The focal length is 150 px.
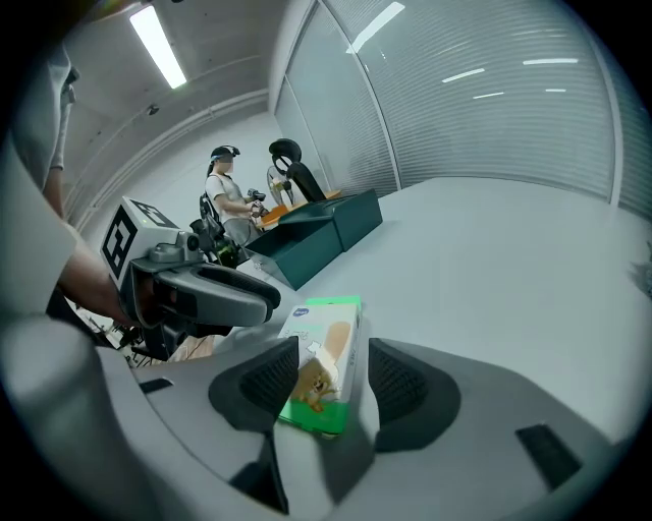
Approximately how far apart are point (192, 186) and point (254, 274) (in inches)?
138.04

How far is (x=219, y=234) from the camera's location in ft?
4.63

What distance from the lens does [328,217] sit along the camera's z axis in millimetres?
268

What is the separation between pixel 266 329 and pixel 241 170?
3.38 m

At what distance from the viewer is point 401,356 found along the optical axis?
6.7 cm

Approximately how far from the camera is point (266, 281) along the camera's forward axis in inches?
12.52

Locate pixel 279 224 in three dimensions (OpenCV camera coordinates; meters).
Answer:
(-0.138, -0.110, 0.435)

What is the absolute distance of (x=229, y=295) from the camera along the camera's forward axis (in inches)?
4.71

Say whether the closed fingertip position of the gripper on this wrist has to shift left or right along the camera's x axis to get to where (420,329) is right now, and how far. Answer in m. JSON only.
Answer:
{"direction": "right", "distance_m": 0.091}

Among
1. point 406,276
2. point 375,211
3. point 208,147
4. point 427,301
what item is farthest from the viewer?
point 208,147

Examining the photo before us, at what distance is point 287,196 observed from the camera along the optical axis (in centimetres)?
169.0

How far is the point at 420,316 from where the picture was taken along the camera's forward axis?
5.17 inches

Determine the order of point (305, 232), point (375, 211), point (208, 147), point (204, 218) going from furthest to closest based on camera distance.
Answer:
1. point (208, 147)
2. point (204, 218)
3. point (305, 232)
4. point (375, 211)

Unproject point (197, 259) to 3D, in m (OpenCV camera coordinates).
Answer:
(-0.171, -0.003, 0.168)

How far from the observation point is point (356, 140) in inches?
42.15

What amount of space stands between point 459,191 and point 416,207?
204mm

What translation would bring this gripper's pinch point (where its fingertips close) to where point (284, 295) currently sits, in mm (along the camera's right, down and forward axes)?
(-61, 1, 136)

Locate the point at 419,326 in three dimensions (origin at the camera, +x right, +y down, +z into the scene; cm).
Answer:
(8.5, 5.9, 12.4)

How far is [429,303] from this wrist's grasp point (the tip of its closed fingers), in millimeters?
117

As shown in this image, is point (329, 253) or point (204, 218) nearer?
point (329, 253)

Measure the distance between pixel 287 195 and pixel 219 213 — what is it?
76.7 cm

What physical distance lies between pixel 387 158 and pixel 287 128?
7.285 ft

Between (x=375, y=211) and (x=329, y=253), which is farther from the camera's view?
(x=375, y=211)

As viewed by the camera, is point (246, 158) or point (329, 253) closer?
point (329, 253)

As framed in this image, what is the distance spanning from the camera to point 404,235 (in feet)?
0.88

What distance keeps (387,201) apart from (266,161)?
308.3 centimetres

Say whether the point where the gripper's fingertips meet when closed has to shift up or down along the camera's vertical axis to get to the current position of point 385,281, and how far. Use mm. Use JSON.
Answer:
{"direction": "up", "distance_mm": 28}
